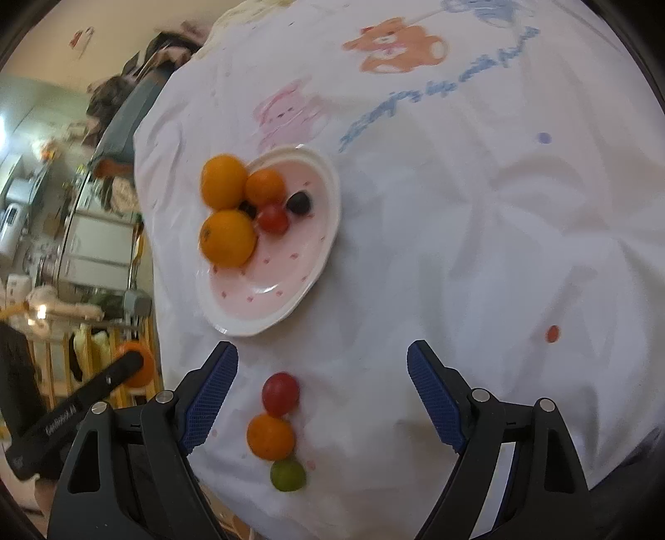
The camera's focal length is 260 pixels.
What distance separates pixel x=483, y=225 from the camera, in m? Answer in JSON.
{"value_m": 0.137}

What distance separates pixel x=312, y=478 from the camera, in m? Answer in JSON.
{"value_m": 0.163}

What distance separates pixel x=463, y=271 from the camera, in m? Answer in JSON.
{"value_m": 0.139}

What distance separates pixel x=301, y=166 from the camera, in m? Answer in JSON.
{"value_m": 0.237}

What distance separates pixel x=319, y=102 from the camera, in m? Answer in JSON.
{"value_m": 0.241}

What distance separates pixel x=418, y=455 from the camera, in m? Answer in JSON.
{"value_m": 0.123}

